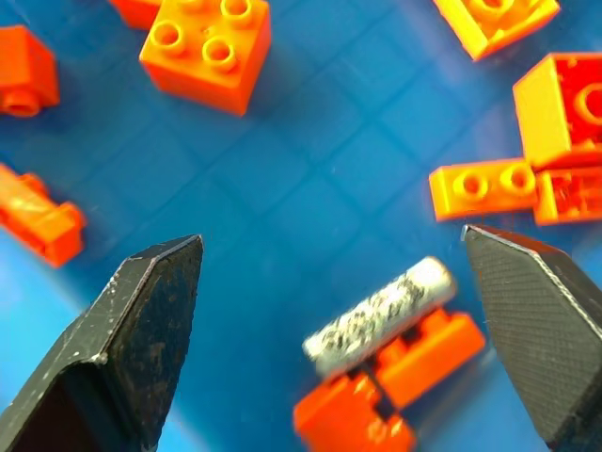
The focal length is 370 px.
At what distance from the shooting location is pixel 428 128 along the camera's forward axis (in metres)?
0.129

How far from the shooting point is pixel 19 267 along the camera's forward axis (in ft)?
0.370

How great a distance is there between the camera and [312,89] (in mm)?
131

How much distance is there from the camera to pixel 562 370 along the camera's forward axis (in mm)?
64

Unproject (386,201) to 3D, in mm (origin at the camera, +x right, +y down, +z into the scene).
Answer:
(28, -9, 124)

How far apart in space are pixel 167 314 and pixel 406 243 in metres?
0.079

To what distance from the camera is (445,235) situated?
0.405ft

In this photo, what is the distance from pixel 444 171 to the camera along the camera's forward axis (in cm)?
11.9

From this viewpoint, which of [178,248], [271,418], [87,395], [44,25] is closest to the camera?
[87,395]

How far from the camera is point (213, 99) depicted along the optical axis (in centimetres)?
12.1

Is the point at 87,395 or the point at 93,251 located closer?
the point at 87,395

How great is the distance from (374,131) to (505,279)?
6.7 cm

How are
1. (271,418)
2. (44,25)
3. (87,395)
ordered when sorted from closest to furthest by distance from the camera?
(87,395) → (271,418) → (44,25)

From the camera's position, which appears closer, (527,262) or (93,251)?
(527,262)

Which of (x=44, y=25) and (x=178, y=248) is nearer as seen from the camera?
(x=178, y=248)

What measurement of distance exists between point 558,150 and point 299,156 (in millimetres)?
80

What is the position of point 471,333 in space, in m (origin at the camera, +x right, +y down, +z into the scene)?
(0.051, 0.032, 0.110)

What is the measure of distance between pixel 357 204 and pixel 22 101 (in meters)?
0.111

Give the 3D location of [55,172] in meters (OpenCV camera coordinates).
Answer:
(-0.081, -0.018, 0.120)

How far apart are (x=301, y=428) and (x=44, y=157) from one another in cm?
11.7

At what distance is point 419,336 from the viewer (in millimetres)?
115

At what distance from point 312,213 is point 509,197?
0.064m

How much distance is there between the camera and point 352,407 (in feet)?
0.341
